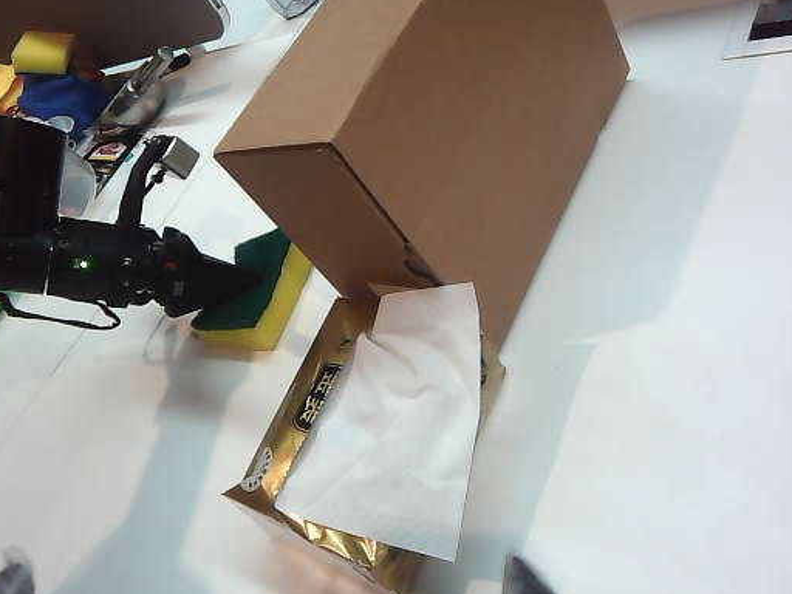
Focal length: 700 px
### Along the tool's pointing axis, how far past the tip is the box @ 436,93?
1) 27.9 centimetres
2) 18.4 centimetres
1) 27.9 centimetres

### Robot, how far are your fingertips from the tissue pack @ 375,449?
1) 13.0 centimetres
2) 24.6 centimetres
2) 24.6 centimetres

### to reach the box @ 436,93 do the jaws go right?
1) No
2) Yes
2) Yes

